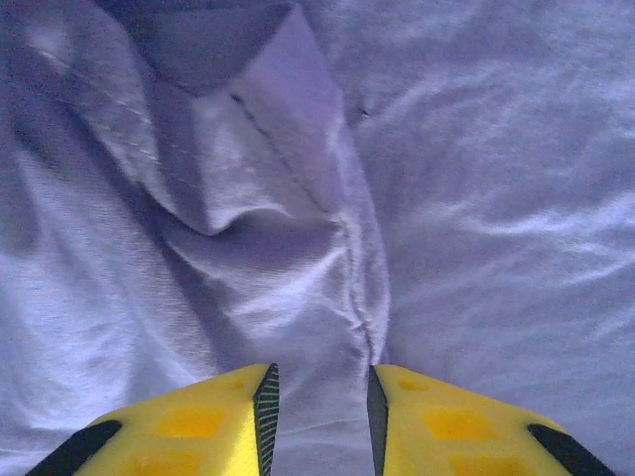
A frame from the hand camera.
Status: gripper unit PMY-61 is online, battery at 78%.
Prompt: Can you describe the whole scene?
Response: A wrinkled, purplish piece of fabric with a stitched seam lies folded on the left, and smoother fabric of a similar colour fills the right side. The two yellow fingers of a gripper reach in from the bottom edge, with a gap between them.

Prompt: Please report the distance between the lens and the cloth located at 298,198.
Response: 10.7 cm

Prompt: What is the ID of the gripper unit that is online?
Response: The gripper unit's ID is PMY-61.

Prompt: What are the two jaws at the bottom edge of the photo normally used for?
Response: They are used to grasp and hold objects.

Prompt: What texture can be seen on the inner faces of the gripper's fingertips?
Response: Dark, ridged teeth

